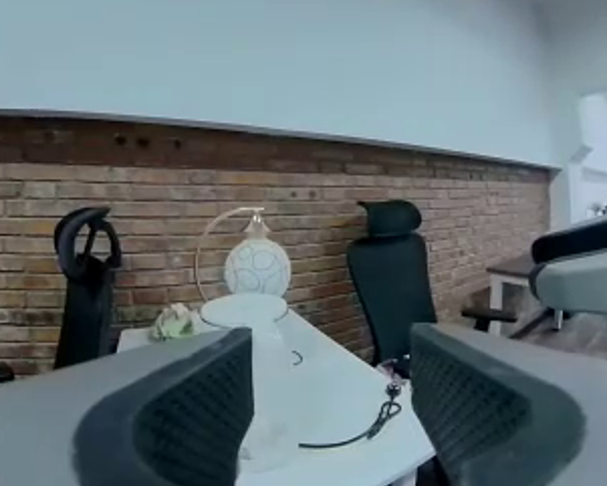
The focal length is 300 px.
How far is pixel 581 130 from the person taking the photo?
76.30 inches

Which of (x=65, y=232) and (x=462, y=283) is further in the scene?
(x=462, y=283)

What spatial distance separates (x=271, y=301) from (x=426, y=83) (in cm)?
135.6

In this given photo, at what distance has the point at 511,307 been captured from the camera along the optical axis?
2050mm

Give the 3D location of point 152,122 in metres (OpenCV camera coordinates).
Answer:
(-0.485, -0.363, 0.868)

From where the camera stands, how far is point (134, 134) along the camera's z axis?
0.925 meters

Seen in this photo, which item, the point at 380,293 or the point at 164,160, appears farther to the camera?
the point at 380,293

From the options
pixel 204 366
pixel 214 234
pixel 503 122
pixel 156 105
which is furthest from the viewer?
pixel 503 122

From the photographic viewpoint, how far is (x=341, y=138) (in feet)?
3.729

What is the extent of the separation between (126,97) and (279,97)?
50.4 centimetres

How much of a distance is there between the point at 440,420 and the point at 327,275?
1224 millimetres

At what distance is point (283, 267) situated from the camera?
59.9 cm

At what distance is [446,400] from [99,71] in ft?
3.529

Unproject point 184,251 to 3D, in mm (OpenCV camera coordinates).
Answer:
(-412, 35, 1049)

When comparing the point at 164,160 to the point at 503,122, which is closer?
the point at 164,160

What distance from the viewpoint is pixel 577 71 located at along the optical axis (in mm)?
1860

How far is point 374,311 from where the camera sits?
111.2 centimetres

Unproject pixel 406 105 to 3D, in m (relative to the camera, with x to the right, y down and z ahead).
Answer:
(0.469, -0.620, 1.245)

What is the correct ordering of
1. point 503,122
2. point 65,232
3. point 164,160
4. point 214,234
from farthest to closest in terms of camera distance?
1. point 503,122
2. point 214,234
3. point 164,160
4. point 65,232

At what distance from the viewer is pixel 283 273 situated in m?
0.597

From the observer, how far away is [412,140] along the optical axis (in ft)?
4.191

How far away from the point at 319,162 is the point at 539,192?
2180 millimetres

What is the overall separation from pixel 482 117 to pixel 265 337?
5.886 feet
